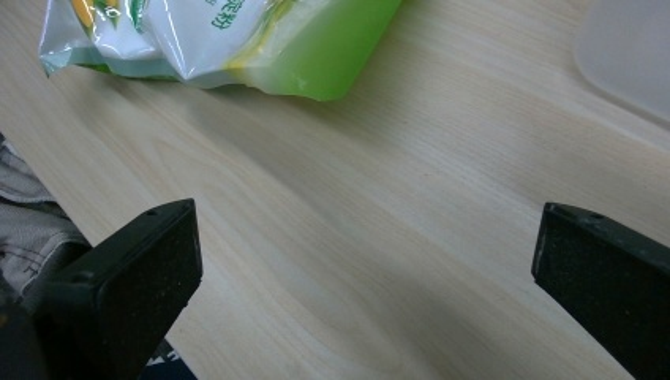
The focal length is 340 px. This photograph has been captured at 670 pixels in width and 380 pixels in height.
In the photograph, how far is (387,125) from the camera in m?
0.167

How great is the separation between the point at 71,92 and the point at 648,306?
1.014 ft

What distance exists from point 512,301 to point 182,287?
11.7 cm

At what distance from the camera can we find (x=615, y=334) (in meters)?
0.068

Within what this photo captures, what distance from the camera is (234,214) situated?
0.173 m

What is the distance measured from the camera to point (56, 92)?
0.241 metres

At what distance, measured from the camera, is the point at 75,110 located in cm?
23.0

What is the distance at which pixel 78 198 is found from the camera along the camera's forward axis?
0.203 m

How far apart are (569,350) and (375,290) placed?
0.072m

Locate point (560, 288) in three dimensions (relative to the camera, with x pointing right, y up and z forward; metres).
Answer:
(0.055, -0.024, 0.082)

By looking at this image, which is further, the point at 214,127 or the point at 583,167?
the point at 214,127

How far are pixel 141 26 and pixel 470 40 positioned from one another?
172mm

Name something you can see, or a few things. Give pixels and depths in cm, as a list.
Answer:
- bag (220,40): 16.8 cm

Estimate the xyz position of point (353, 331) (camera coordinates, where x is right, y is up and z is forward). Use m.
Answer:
(0.008, -0.058, 0.142)

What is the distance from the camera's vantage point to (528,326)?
127 mm

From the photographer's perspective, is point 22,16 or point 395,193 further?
point 22,16

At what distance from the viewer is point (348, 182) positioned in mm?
163

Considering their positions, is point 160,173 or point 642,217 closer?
point 642,217
